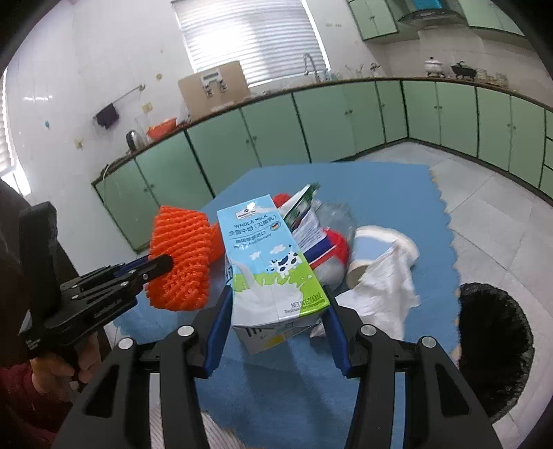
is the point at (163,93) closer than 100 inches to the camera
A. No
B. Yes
B
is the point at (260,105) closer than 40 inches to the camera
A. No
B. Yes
A
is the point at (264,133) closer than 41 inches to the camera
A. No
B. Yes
A
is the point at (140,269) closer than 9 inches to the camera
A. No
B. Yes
B
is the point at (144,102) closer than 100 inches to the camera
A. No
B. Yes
B
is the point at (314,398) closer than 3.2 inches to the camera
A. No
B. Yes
A
